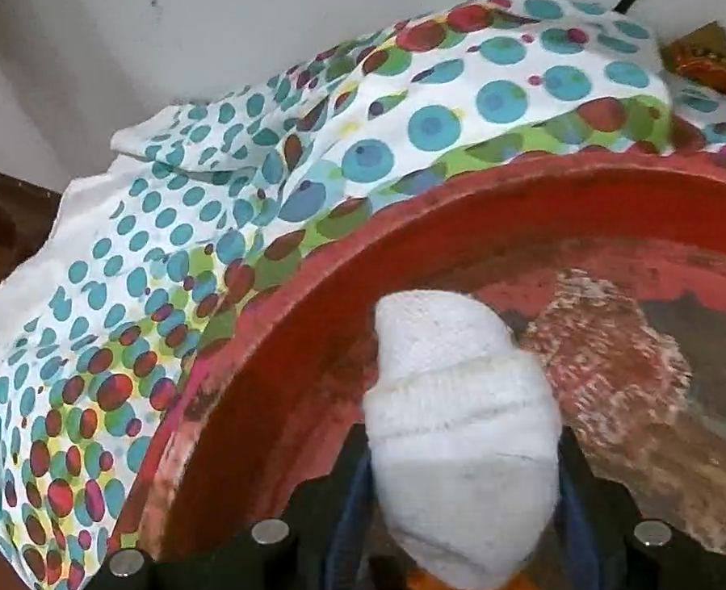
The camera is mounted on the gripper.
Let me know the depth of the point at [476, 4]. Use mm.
253 mm
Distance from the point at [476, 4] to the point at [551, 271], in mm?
178 mm
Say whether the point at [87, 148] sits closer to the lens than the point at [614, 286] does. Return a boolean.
False
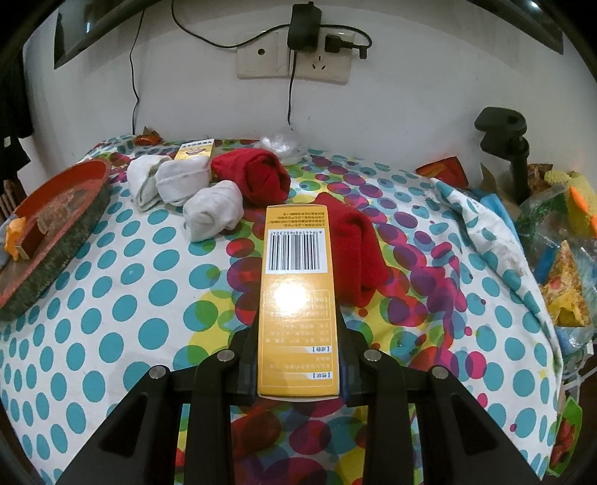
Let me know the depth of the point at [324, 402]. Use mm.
108 mm
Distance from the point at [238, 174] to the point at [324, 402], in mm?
194 mm
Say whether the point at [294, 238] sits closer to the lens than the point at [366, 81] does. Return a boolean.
True
